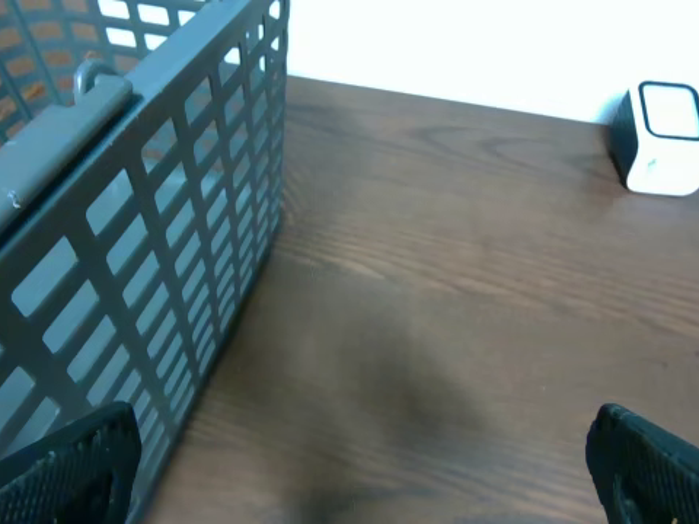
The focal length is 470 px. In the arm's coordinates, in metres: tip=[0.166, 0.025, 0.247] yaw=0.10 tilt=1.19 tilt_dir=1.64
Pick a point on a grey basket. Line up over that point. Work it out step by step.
Grey basket: pixel (73, 270)
Going straight down, the gripper lands: below the picture
Offset right in the picture: about -0.092 m
Offset up in the picture: about 0.063 m
Picture right, in the arm's axes = (cos(yaw), sin(yaw)) = (cos(0.10), sin(0.10)) = (0.995, 0.100)
Picture up, in the arm's axes = (-sin(yaw), cos(yaw)) = (-0.100, 0.995)
Move = offset right * picture right + offset up * picture up = -0.092 * (0.995, 0.100) + 0.063 * (-0.100, 0.995) = (-0.098, 0.053) m
Target = tip + move = (0.166, 0.025) + (-0.098, 0.053) = (0.068, 0.078) m
Distance to move = sqrt((-0.098)^2 + 0.053^2) = 0.111 m
Already lined up (within 0.02 m)? 0.111 >= 0.02, so no
